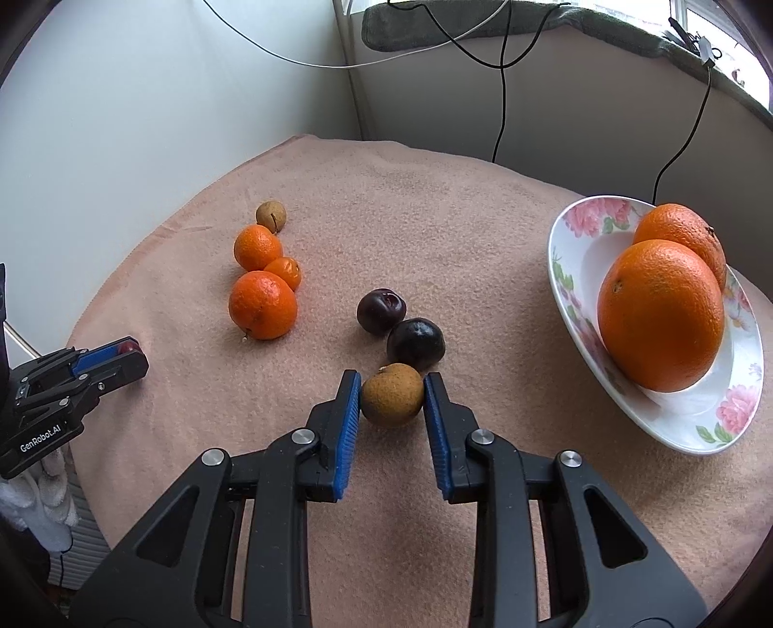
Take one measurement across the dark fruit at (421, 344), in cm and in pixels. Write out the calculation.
Real size ≈ 2.7 cm
Edge pixels: (389, 334), (445, 352)
Size in the image = √((445 - 389)² + (352 - 334)²) = 59 px
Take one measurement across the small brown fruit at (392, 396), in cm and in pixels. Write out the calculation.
Real size ≈ 2.5 cm
Edge pixels: (392, 363), (392, 427)
Size in the image = 427 - 363 = 64 px
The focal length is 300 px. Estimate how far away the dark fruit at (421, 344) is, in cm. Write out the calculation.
Distance from the camera = focal length · real size / size in the image = 300 · 2.7 / 59 = 13.7 cm
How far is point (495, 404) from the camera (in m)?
0.124
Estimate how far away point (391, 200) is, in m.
0.231
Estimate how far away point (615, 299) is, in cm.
9.2
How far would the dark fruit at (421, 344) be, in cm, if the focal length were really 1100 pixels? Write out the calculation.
Distance from the camera = focal length · real size / size in the image = 1100 · 2.7 / 59 = 50.3 cm
